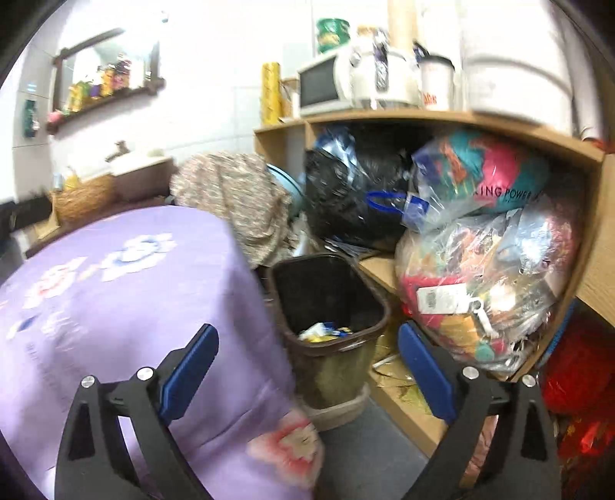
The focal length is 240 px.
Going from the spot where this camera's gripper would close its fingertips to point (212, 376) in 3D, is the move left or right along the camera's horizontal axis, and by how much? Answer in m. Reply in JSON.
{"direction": "left", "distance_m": 0.078}

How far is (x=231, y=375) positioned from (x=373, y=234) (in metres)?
0.51

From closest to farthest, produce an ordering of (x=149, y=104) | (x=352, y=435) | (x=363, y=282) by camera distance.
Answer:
(x=363, y=282)
(x=352, y=435)
(x=149, y=104)

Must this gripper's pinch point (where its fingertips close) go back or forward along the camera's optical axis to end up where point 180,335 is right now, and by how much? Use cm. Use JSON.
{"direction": "forward", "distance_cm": 3.8}

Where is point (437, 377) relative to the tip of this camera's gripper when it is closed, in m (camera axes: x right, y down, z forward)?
(0.046, 0.007, -0.060)

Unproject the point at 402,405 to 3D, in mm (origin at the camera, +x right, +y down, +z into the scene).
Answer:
(292, 456, 591)

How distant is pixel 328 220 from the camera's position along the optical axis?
0.64 m

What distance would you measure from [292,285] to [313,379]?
260 millimetres

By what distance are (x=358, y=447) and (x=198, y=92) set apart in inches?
67.86

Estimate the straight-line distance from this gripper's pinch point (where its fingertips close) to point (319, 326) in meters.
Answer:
0.57

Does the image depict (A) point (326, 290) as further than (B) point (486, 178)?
Yes

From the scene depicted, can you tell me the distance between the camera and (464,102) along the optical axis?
0.27 meters

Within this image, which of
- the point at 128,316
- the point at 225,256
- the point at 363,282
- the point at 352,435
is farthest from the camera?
the point at 352,435

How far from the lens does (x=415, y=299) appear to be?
0.37m

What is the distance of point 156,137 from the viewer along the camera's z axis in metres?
0.94

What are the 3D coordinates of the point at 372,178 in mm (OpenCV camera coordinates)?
(159, -200, 551)

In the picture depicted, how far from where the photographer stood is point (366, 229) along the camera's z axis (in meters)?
0.60

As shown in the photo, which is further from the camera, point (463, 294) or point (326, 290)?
point (326, 290)

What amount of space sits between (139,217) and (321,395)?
24.25 inches

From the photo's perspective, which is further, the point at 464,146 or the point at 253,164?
the point at 253,164

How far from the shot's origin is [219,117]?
1.06 m

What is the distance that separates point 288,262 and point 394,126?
45.9 centimetres

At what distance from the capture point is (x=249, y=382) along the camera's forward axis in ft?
0.63

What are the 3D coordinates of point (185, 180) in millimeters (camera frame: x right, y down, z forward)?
(-447, -286, 741)

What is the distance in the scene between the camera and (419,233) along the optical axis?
411 millimetres

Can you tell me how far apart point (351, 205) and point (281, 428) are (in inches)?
20.18

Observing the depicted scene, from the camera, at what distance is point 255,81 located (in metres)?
1.04
